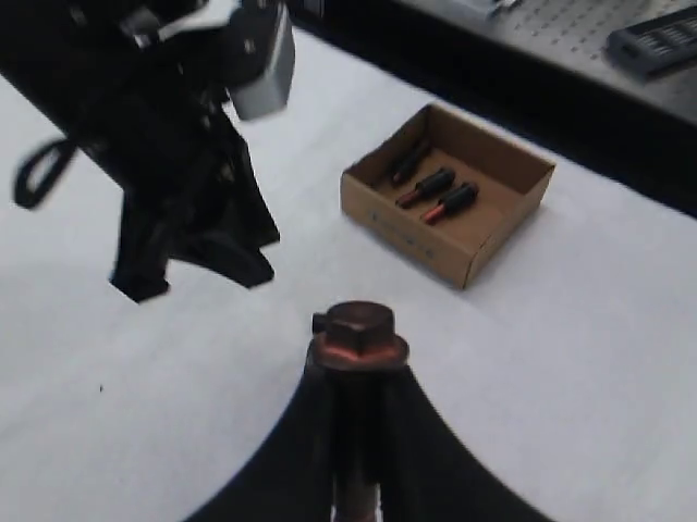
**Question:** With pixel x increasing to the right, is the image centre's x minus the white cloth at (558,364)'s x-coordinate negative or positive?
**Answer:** negative

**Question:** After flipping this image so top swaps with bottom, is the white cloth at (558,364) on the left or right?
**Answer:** right

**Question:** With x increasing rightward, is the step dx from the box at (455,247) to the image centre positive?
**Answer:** no

